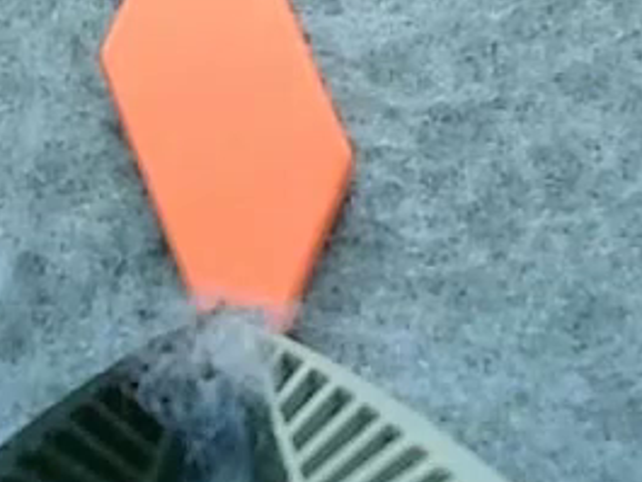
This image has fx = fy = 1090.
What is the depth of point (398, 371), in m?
0.136
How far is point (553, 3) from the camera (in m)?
0.142
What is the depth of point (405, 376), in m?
0.135
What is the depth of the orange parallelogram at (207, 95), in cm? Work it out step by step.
Physical size ≈ 2.5 cm
Opposite edges: (125, 130), (310, 52)
Apparent size = √((310 - 125)² + (130 - 52)²) = 201 px
Depth = focal length · physical size / apparent size = 1090 · 2.5 / 201 = 13.6 cm
